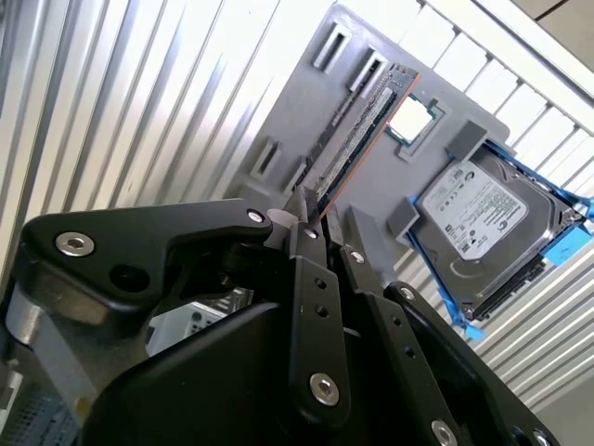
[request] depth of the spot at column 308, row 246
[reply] 11.0 centimetres.
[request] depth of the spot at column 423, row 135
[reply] 33.5 centimetres.
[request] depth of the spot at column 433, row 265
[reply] 31.1 centimetres.
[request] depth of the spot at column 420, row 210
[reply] 35.8 centimetres.
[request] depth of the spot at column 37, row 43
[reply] 30.7 centimetres.
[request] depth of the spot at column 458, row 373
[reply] 9.2 centimetres.
